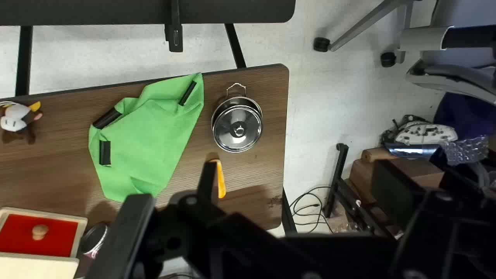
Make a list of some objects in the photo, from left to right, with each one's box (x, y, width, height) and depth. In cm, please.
- plush toy: [0, 101, 43, 43]; 42.0 cm
- black plastic strip: [15, 26, 18, 70]; 82.5 cm
- green cloth: [89, 73, 115, 129]; 51.6 cm
- black plastic strip: [93, 108, 29, 21]; 48.0 cm
- black plastic strip: [99, 141, 12, 24]; 50.3 cm
- silver metal pot: [211, 83, 52, 70]; 49.8 cm
- black plastic strip: [224, 23, 22, 46]; 87.4 cm
- bubble wrap: [440, 136, 49, 30]; 132.0 cm

